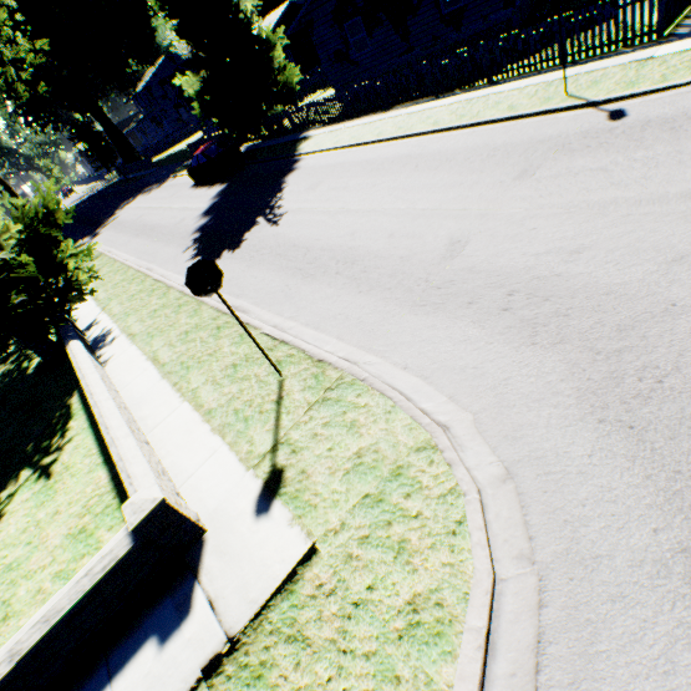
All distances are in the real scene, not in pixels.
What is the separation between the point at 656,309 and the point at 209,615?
19.7 ft

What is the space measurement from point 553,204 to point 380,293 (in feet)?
11.3

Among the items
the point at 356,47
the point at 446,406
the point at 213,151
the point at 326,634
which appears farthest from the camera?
the point at 356,47

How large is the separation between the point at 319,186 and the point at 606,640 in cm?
1350

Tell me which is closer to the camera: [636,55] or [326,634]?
[326,634]

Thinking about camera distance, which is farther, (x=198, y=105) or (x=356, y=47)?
(x=356, y=47)

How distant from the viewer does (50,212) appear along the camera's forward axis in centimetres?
1156

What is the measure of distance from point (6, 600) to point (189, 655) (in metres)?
3.78

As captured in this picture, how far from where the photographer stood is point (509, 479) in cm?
402

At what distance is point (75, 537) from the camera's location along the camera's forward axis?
243 inches

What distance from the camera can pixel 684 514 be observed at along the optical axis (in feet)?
10.7

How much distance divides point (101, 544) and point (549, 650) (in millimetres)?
5757

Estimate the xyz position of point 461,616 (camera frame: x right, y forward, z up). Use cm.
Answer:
(94, 335, -220)

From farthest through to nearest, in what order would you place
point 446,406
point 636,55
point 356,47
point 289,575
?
point 356,47
point 636,55
point 446,406
point 289,575

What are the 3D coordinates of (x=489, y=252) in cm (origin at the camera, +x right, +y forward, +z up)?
(250, 684, 163)

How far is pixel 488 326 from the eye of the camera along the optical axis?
559 centimetres

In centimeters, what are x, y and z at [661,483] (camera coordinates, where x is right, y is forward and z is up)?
(270, 347, -117)

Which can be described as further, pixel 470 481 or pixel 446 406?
pixel 446 406

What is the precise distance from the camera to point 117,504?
628 centimetres

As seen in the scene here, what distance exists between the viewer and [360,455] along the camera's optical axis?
4.88 m

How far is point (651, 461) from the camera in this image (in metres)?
3.61

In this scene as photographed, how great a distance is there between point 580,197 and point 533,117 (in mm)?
4840

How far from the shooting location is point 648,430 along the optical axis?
3803 millimetres
